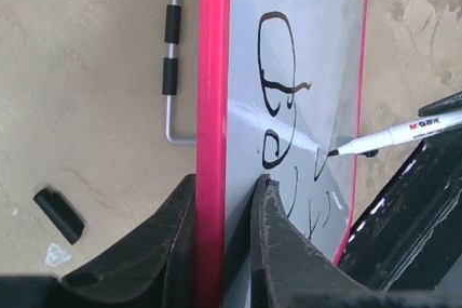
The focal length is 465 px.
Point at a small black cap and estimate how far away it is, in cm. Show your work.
Location: (57, 216)
Opposite edges: (41, 189), (80, 236)
Span in pixels = √((80 - 41)² + (236 - 189)²) = 61 px
Physical span ≈ 4.2 cm
Distance from the camera = focal length × physical span / span in pixels = 465 × 4.2 / 61 = 32.0 cm
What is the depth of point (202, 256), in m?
0.111
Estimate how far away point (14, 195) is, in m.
0.305
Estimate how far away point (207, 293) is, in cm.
11.1
